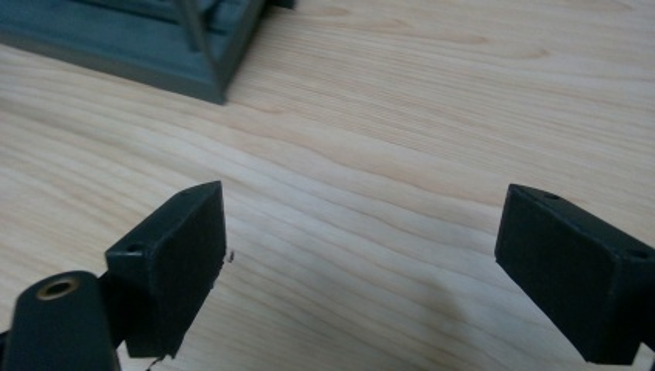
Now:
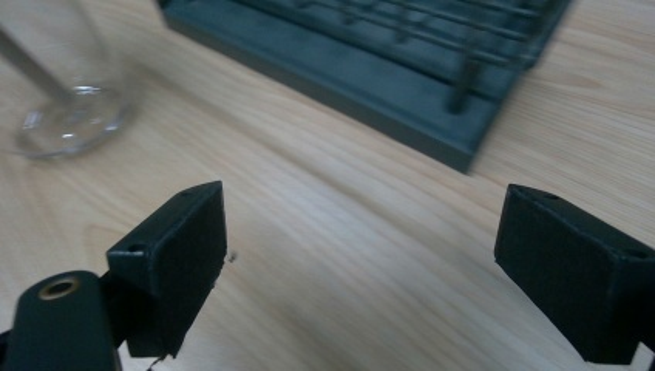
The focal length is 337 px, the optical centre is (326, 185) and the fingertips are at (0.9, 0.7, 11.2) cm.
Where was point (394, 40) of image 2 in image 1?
out of view
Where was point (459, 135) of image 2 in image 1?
[202, 69]
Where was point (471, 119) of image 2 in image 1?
[213, 54]
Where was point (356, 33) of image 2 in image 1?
out of view
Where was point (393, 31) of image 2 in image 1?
out of view
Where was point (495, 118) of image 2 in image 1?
[247, 51]
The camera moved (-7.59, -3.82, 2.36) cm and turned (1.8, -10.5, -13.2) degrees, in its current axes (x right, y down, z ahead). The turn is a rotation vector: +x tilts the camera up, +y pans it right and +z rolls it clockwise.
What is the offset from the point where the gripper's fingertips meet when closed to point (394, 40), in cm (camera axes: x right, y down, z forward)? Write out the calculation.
Match in image 1: out of view, so can't triangulate
Depth ≈ 17.7 cm
Right of the camera = (x − centre x) × depth ÷ focal length = (394 − 326) × 17.7 ÷ 337 = 3.6 cm
Down from the camera = (y − centre y) × depth ÷ focal length = (40 − 185) × 17.7 ÷ 337 = -7.6 cm
From the fingertips = (right, down, depth) − fingertips = (3.6, -7.6, 17.7) − (0.9, 0.7, 11.2) = (2.7, -8.3, 6.5) cm
Between the fingers? no
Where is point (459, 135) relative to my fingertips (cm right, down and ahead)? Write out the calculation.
Match in image 1: (202, 69)
Lens distortion: small
With the camera's turn undone = (202, 69) rotated by (-1.8, 10.5, 13.2) degrees = (295, 68)
Shift in x = 295 − 459 = -164 px
Pixels from centre = 295 − 326 = -31 px
Depth = (focal length × move right − pixels from centre × move ahead) ÷ shift = (337 × (-7.59) − (-31) × 2.36) ÷ (-164) = (-2557.83 − (-73.16)) ÷ (-164) = -2484.67 ÷ (-164) = 15.2 cm
Right of the camera = (x − centre x) × depth ÷ focal length = (459 − 326) × 15.2 ÷ 337 = 6.0 cm
Down from the camera = (y − centre y) × depth ÷ focal length = (135 − 185) × 15.2 ÷ 337 = -2.3 cm
From the fingertips = (right, down, depth) − fingertips = (6.0, -2.3, 15.2) − (0.9, 0.7, 11.2) = (5.1, -3.0, 4.0) cm
Between the fingers? no
